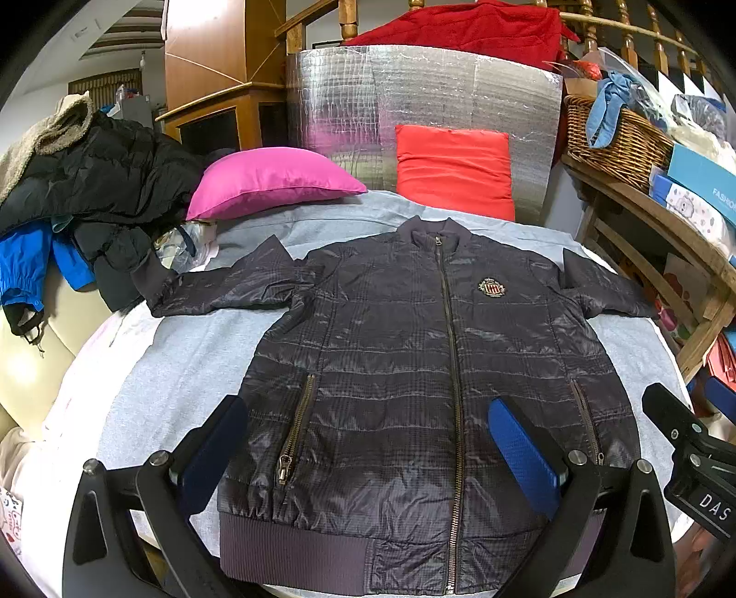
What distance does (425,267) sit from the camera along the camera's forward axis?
48.3 centimetres

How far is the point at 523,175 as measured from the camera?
0.838 metres

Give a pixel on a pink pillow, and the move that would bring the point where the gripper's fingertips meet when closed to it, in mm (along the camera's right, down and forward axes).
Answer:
(272, 180), offset (-197, -319, 386)

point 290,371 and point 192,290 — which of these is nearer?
point 290,371

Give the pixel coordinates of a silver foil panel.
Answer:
(423, 101)

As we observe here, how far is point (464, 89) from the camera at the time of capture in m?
0.689

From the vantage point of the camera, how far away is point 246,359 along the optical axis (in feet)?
1.166

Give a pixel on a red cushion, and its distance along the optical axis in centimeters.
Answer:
(456,170), 77.4 centimeters

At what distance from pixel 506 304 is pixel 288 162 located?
1.726 feet

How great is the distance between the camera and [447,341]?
13.90 inches

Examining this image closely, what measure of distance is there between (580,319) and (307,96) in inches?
41.87

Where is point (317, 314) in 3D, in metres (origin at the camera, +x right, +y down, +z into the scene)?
(-0.071, -0.003, 0.401)

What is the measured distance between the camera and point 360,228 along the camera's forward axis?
2.007 ft

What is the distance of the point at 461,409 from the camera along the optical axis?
27.6 centimetres

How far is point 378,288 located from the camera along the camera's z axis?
44.1cm

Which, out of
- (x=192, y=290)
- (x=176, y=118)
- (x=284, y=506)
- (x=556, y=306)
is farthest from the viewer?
(x=176, y=118)

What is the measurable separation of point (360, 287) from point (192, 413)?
1.009ft

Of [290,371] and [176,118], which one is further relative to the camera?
[176,118]

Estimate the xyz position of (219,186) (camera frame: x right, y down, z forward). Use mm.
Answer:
(-304, -268, 482)

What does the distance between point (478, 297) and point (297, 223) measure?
1.395 ft

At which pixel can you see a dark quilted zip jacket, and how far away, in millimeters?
(414, 368), 325 millimeters
